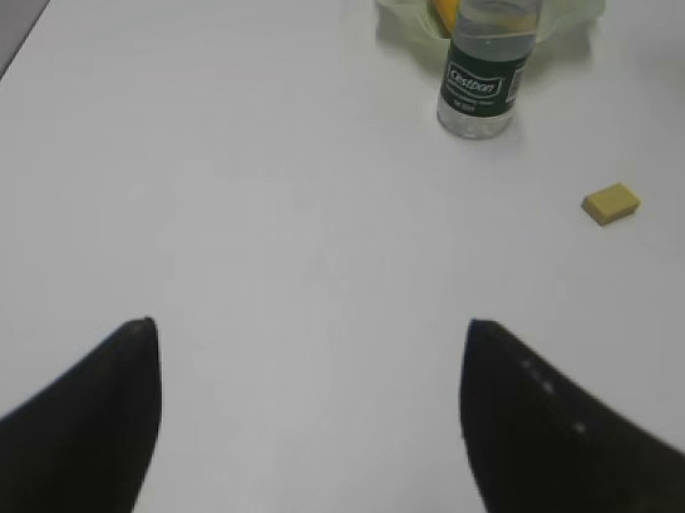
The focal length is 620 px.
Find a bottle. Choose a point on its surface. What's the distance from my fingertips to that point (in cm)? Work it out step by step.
Where the fingertips would meet: at (306, 360), depth ≈ 12.0 cm
Bottle: at (491, 48), depth ≈ 43.4 cm
Ahead = object depth - fingertip depth = 43.4 - 12.0 = 31.4 cm
Right of the fingertips ≈ 13.5 cm
Down from the fingertips ≈ -13.7 cm
Straight-line distance = √(ahead² + right² + down²) = √(31.4² + 13.5² + (-13.7)²) = 36.8 cm
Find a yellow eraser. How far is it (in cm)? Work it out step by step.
Pixel: (614, 202)
Edges: (589, 213), (634, 193)
Size in pixels = √((634 - 589)² + (213 - 193)²) = 49 px
Actual size ≈ 3.5 cm
Distance = focal length × actual size / size in pixels = 620 × 3.5 / 49 = 44.3 cm
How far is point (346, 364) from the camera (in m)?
0.368
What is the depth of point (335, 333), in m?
0.382
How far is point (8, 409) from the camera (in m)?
0.353
